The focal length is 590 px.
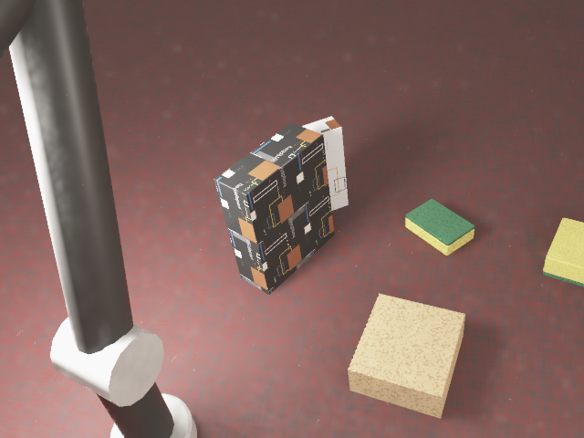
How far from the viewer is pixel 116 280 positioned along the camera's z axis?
1.851ft

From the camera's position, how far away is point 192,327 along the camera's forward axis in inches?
35.02

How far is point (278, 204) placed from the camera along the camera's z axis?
2.777 ft

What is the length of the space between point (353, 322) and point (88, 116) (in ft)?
1.678

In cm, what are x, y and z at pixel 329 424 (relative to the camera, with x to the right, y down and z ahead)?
(4.7, 25.8, 74.6)

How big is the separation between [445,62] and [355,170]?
1.440ft

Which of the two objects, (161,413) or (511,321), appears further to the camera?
(511,321)

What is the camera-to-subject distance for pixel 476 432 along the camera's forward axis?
2.349 feet

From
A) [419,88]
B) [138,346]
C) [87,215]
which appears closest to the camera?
[87,215]

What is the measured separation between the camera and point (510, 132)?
45.17 inches

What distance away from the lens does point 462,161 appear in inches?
43.32

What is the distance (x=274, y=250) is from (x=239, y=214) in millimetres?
88

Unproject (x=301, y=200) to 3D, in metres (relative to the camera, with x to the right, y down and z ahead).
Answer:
(0.014, -0.028, 0.886)

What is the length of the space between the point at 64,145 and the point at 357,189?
673 mm

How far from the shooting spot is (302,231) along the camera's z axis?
920 mm

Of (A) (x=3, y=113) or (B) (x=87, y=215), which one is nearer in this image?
(B) (x=87, y=215)

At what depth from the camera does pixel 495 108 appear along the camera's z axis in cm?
121.5
